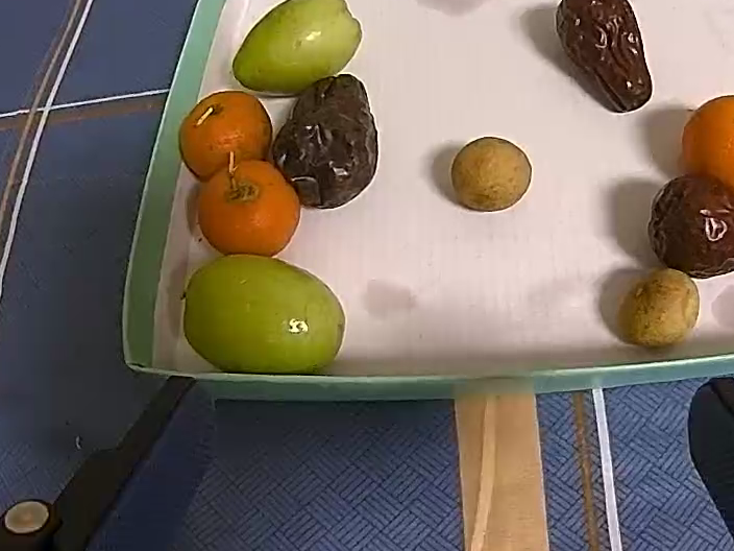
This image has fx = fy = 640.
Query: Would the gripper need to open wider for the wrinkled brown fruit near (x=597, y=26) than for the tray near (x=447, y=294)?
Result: No.
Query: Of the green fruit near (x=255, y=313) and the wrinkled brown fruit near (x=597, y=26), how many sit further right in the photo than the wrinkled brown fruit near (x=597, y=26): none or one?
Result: None.
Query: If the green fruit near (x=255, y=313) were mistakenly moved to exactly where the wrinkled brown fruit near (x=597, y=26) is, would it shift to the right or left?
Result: Right.
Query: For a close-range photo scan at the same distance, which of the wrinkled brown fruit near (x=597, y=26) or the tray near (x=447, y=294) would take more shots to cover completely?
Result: The tray.
